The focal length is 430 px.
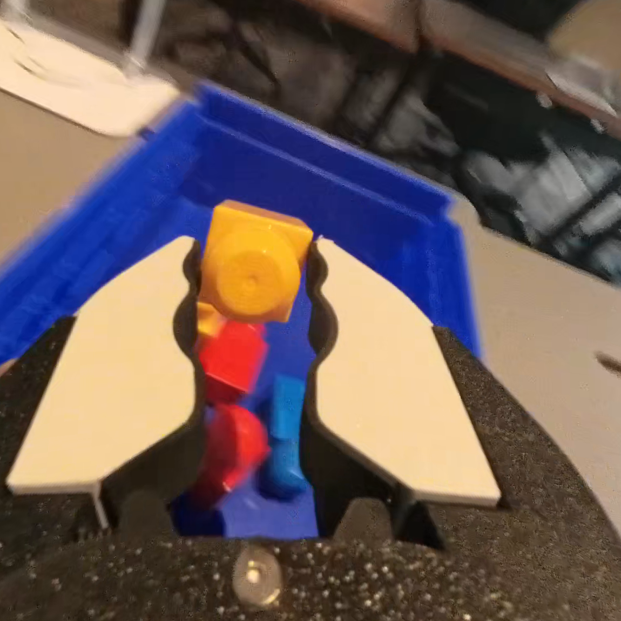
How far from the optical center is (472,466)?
0.231ft

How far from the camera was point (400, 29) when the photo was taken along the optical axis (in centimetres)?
143.1

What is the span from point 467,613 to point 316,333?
6.2 centimetres

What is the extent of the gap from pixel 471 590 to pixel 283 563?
0.067 ft

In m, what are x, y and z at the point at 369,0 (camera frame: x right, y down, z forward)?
(0.208, -1.138, 1.527)

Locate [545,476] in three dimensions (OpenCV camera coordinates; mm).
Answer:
(33, 23, 71)

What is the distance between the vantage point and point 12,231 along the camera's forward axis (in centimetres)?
27.6

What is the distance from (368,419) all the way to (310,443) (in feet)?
0.034

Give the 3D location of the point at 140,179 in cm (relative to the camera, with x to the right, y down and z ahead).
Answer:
(-9.9, -7.6, 23.4)

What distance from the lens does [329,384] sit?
7.9cm

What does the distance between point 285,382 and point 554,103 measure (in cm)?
177.2

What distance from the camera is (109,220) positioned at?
8.52 inches

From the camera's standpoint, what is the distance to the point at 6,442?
2.48 inches

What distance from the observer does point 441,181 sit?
225.8 centimetres

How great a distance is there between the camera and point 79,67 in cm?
40.9

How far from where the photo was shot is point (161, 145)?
248 millimetres
